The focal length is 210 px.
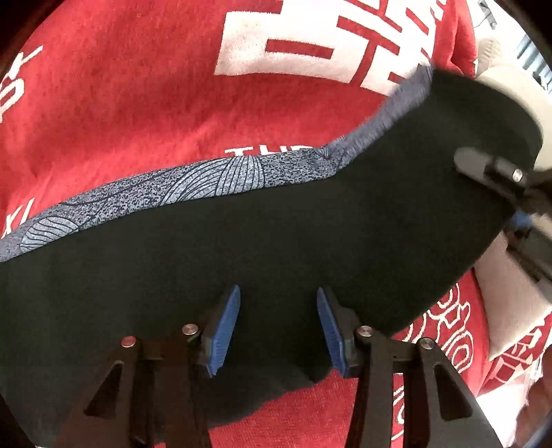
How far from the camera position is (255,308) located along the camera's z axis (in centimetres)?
11.1

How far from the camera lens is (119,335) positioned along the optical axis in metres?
0.088

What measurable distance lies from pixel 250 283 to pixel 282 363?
0.160 feet

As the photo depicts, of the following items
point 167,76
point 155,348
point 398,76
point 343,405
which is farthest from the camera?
point 398,76

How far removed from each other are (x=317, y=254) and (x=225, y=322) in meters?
0.072

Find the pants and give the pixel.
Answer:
(276, 248)

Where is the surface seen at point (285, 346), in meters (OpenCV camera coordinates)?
(0.005, 0.061, 0.105)

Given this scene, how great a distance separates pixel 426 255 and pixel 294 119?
20.5 centimetres

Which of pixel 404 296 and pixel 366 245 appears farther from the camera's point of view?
pixel 366 245

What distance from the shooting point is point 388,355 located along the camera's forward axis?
5.7 centimetres

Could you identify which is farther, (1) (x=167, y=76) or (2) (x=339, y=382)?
(1) (x=167, y=76)

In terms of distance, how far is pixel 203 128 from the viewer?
19.5cm

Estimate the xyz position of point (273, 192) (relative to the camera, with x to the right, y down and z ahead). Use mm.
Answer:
(-2, -30, 151)

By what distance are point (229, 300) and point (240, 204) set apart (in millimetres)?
69

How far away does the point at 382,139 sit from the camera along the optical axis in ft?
0.449

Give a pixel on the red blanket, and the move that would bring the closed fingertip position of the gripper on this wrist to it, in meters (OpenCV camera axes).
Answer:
(114, 114), offset (-0.158, -0.152, 0.005)

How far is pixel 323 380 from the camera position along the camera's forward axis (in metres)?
0.111

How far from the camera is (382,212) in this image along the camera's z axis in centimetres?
13.6

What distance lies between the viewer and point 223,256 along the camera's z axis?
12.2 centimetres
